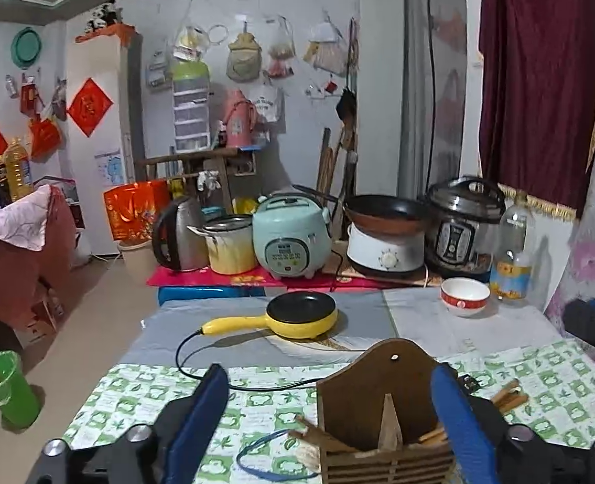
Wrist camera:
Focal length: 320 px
estimated 3D distance, the spot at x=558, y=128 to the spot at x=240, y=368 = 90.7 centimeters
direct distance the spot at x=129, y=366–the spot at x=567, y=473 = 66.7 centimeters
estimated depth of the spot at x=129, y=366 = 54.2 centimeters
